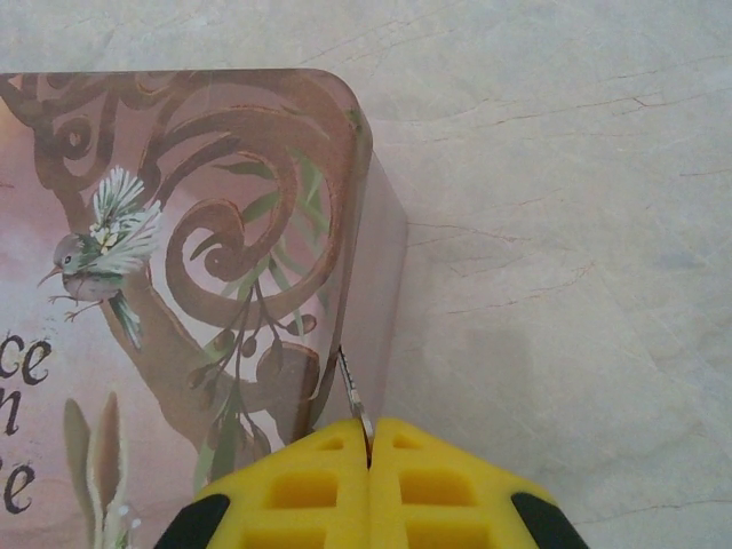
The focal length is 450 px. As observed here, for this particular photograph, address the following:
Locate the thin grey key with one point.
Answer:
(352,395)

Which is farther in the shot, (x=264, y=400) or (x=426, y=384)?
(x=426, y=384)

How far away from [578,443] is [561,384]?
19 millimetres

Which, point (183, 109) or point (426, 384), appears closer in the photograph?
point (183, 109)

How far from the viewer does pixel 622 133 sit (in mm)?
163

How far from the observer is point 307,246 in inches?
3.75

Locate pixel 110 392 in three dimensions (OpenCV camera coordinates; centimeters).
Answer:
(-5.4, 2.5, 9.7)

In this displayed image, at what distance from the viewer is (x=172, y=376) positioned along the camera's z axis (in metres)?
0.095

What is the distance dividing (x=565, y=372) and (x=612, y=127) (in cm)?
9.1

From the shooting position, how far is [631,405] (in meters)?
0.147

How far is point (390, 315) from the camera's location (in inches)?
6.35

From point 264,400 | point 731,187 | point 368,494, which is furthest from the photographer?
point 731,187

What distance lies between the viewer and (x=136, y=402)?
3.76 inches

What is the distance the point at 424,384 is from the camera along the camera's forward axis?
165 millimetres

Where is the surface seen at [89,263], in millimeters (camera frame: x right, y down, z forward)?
(-63, -3, 104)

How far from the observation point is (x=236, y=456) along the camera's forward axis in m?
0.090

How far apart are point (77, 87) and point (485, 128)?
13.8 centimetres

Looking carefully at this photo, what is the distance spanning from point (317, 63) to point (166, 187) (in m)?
0.127
